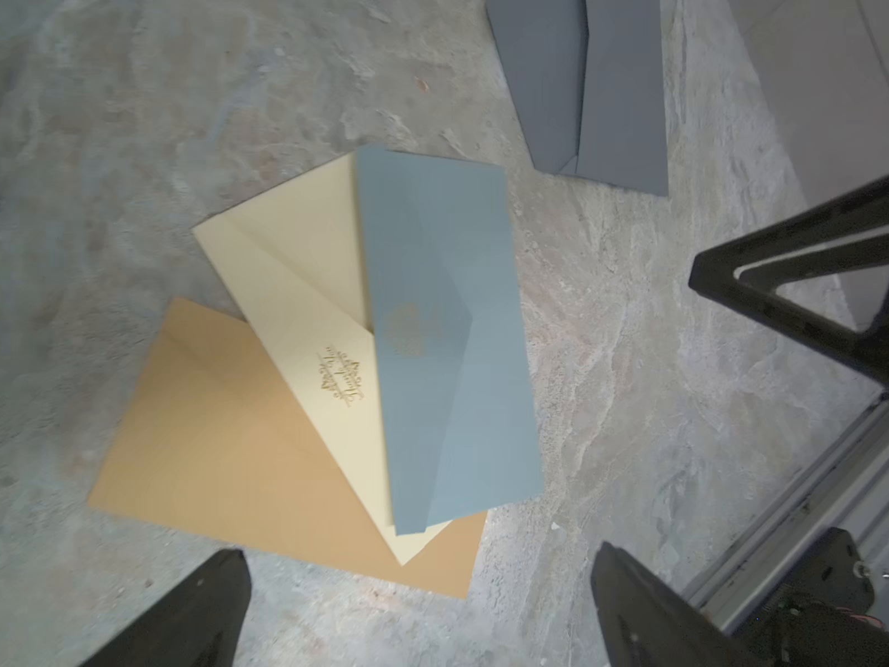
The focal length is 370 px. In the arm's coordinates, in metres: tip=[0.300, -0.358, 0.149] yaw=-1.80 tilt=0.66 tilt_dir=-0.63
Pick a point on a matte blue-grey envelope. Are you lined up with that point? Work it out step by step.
Matte blue-grey envelope: at (447, 345)
Where the gripper would land if it went straight down: (357, 471)
Offset right in the picture: about 0.055 m
Offset up in the picture: about 0.071 m
Picture right, in the arm's axes = (cos(yaw), sin(yaw)) = (cos(-1.80), sin(-1.80)) = (-0.227, -0.974)
Picture up, in the arm's axes = (-sin(yaw), cos(yaw)) = (0.974, -0.227)
Move = offset right * picture right + offset up * picture up = 0.055 * (-0.227, -0.974) + 0.071 * (0.974, -0.227) = (0.057, -0.070) m
Target = tip + move = (0.300, -0.358) + (0.057, -0.070) = (0.357, -0.428) m
Distance to move = sqrt(0.057^2 + (-0.070)^2) = 0.090 m
Lined up (within 0.02 m)? 0.090 >= 0.02, so no
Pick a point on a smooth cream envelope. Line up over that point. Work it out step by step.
Smooth cream envelope: at (298, 299)
Where the gripper would land if it went straight down: (357, 471)
Offset right in the picture: about -0.037 m
Offset up in the picture: about 0.093 m
Picture right, in the arm's axes = (cos(yaw), sin(yaw)) = (cos(-1.80), sin(-1.80)) = (-0.227, -0.974)
Picture up, in the arm's axes = (-sin(yaw), cos(yaw)) = (0.974, -0.227)
Move = offset right * picture right + offset up * picture up = -0.037 * (-0.227, -0.974) + 0.093 * (0.974, -0.227) = (0.099, 0.015) m
Target = tip + move = (0.300, -0.358) + (0.099, 0.015) = (0.399, -0.343) m
Distance to move = sqrt(0.099^2 + 0.015^2) = 0.100 m
Already lined up (within 0.02 m)? 0.100 >= 0.02, so no
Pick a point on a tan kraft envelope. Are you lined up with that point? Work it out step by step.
Tan kraft envelope: at (227, 416)
Where the gripper would land if it went straight down: (357, 471)
Offset right in the picture: about -0.071 m
Offset up in the picture: about 0.032 m
Picture right, in the arm's axes = (cos(yaw), sin(yaw)) = (cos(-1.80), sin(-1.80)) = (-0.227, -0.974)
Picture up, in the arm's axes = (-sin(yaw), cos(yaw)) = (0.974, -0.227)
Move = offset right * picture right + offset up * picture up = -0.071 * (-0.227, -0.974) + 0.032 * (0.974, -0.227) = (0.047, 0.062) m
Target = tip + move = (0.300, -0.358) + (0.047, 0.062) = (0.347, -0.296) m
Distance to move = sqrt(0.047^2 + 0.062^2) = 0.078 m
Lined up (within 0.02 m)? 0.078 >= 0.02, so no
